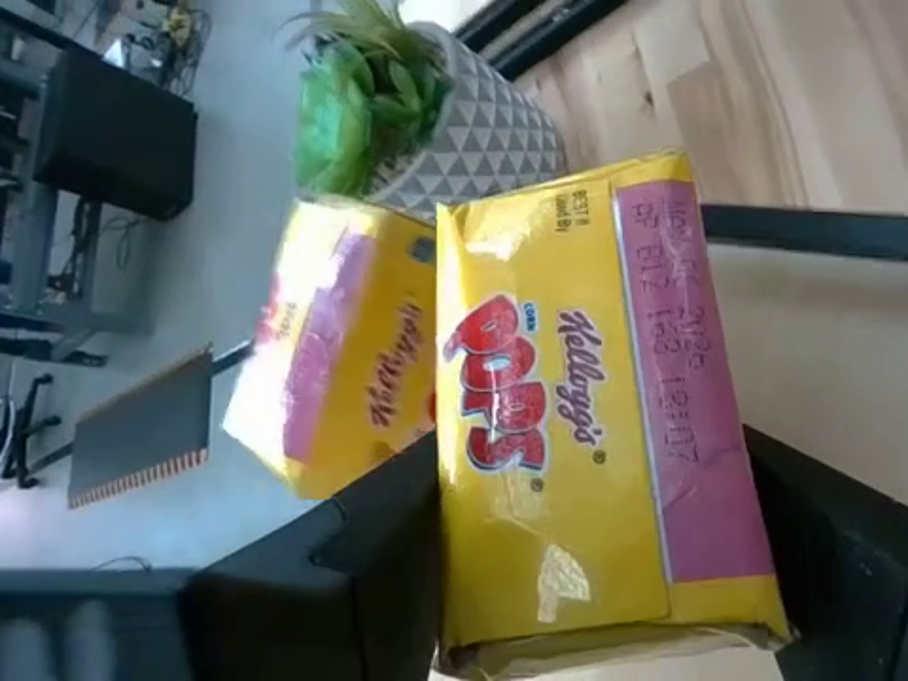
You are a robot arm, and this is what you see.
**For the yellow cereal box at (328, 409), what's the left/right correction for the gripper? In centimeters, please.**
Left by 5.9 cm.

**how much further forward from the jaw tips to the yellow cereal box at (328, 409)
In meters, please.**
0.029 m.

